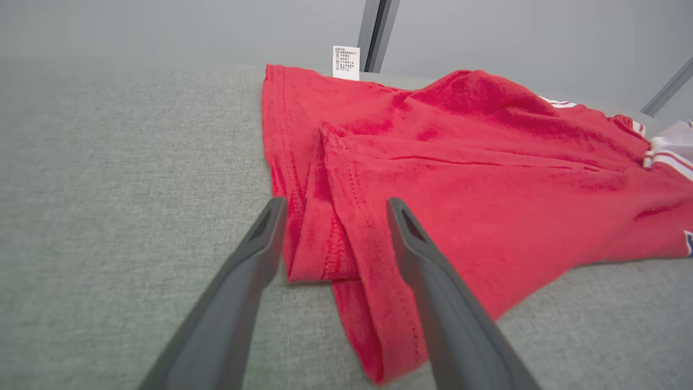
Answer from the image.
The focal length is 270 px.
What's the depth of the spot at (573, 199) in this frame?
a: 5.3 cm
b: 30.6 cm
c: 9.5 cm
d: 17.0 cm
d

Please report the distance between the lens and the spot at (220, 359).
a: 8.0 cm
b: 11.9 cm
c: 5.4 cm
c

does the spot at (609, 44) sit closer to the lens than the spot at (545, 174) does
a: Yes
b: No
b

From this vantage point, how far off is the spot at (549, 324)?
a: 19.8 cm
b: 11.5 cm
b

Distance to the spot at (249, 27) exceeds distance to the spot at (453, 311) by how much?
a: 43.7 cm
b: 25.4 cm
a

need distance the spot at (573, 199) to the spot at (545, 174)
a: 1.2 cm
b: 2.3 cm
b

